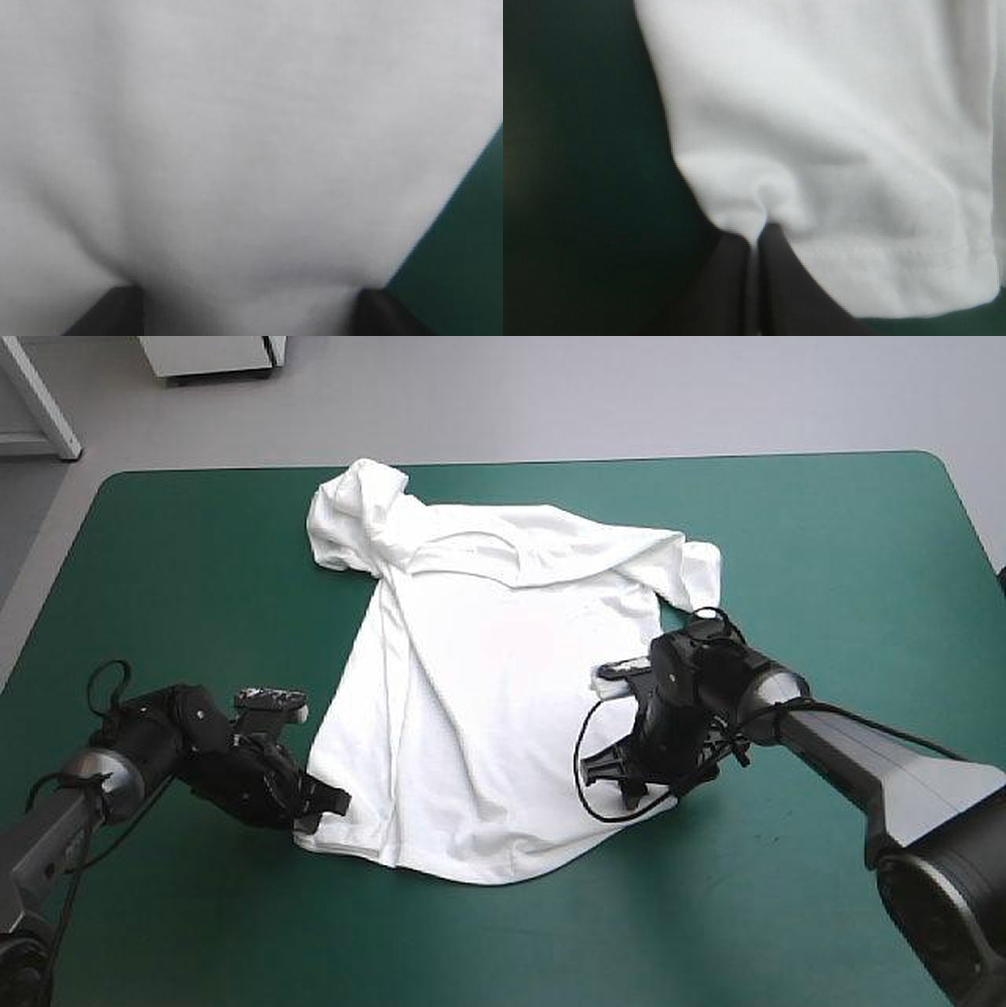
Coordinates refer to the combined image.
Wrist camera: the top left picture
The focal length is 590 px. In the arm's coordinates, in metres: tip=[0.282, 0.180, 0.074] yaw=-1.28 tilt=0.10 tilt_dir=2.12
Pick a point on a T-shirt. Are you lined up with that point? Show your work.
T-shirt: at (222, 97)
Going straight down, the gripper lands at: (249, 332)
Gap right in the picture ≈ -0.005 m
Gap up in the picture ≈ 0.052 m
Picture right, in the arm's axes = (cos(yaw), sin(yaw)) = (cos(-1.28), sin(-1.28)) = (0.287, -0.958)
Picture up, in the arm's axes = (-sin(yaw), cos(yaw)) = (0.958, 0.287)
Move = gap right · picture right + gap up · picture up = -0.005 · (0.287, -0.958) + 0.052 · (0.958, 0.287) = (0.048, 0.020) m
New position = tip + move = (0.282, 0.180) + (0.048, 0.020) = (0.330, 0.200) m
Length of the move = √(0.048² + 0.020²) = 0.052 m
Lined up (within 0.02 m)? 0.052 ≥ 0.02, so no
